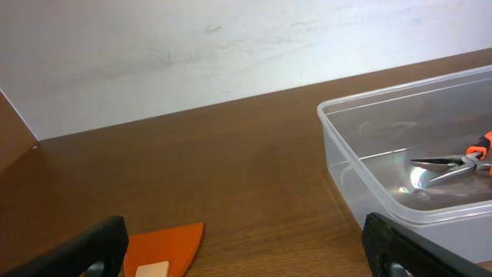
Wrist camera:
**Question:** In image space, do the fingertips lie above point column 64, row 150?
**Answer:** No.

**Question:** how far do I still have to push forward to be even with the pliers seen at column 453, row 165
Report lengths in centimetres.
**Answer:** About 19.2 centimetres.

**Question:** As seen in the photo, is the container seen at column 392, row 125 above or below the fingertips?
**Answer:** Above.

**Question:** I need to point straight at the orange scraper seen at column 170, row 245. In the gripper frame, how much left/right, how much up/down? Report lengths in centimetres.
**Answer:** 8.8 centimetres left, then 16.3 centimetres down.

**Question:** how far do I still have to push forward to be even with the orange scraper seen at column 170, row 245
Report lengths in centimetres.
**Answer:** About 13.2 centimetres.

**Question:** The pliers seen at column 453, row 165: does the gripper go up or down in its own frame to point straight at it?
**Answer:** Down.

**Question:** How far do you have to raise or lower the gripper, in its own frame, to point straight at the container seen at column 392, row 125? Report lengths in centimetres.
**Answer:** 5.7 centimetres down.

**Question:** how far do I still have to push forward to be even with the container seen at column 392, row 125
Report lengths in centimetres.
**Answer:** About 23.4 centimetres.

